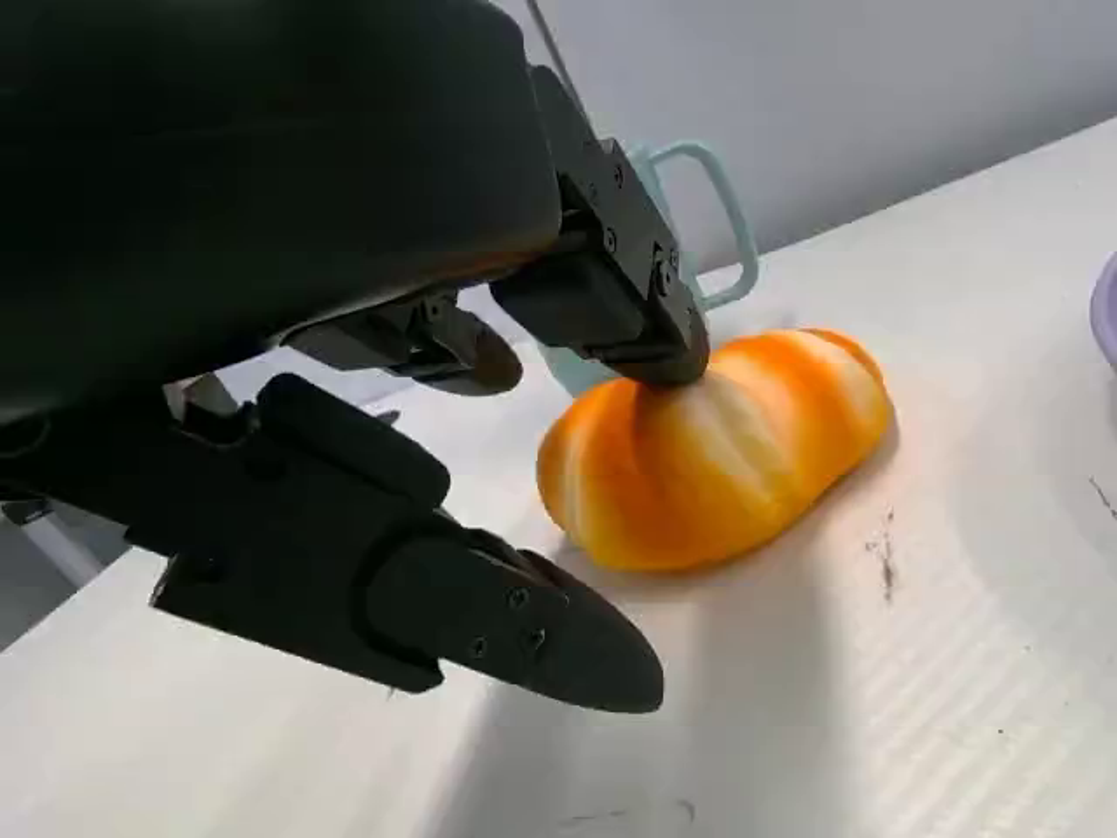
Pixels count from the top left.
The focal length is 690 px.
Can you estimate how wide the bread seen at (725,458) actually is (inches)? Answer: 1.7 inches
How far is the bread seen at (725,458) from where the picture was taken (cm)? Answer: 16.9 centimeters
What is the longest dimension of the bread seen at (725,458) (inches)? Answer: 3.9 inches
